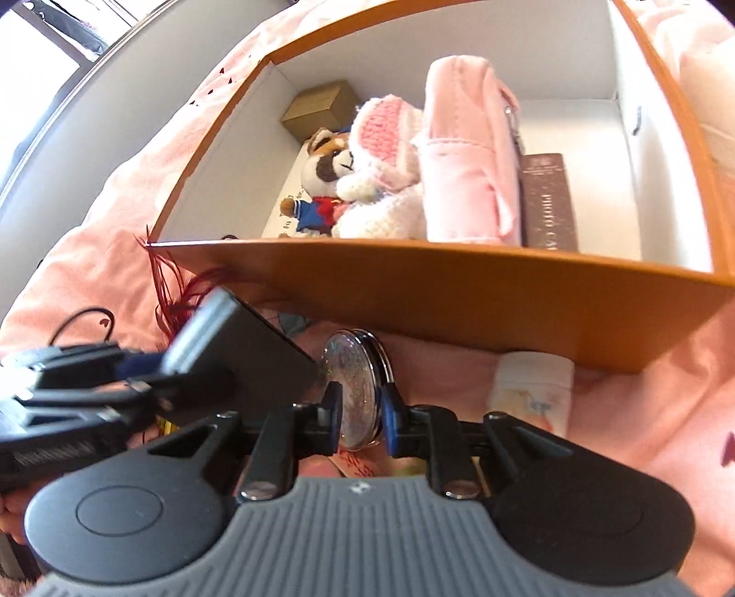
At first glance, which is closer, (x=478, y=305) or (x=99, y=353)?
(x=478, y=305)

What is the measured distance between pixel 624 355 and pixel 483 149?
110 millimetres

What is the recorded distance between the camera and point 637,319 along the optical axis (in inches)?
3.51

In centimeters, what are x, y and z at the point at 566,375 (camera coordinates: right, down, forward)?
(10.3, 3.4, 15.0)

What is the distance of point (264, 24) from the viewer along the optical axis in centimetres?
58.1

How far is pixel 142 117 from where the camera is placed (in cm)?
113.2

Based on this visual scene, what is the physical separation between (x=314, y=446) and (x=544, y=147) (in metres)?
0.245

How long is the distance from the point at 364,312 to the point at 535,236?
0.312 ft

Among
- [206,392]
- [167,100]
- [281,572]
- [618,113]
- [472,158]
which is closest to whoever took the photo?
[281,572]

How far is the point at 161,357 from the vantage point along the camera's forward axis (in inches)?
6.91

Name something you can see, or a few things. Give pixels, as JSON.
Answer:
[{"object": "round compact", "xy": [356, 391]}]

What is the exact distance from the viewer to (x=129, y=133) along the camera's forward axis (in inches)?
43.65

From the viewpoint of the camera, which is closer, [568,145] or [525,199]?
[525,199]

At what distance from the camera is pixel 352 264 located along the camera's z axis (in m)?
0.125

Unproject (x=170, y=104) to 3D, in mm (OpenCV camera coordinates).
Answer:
(-895, -963, 1219)

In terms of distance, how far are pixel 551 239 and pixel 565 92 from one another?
0.617ft

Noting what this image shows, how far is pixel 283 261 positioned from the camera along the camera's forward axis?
0.473 feet

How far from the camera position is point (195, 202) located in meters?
0.241
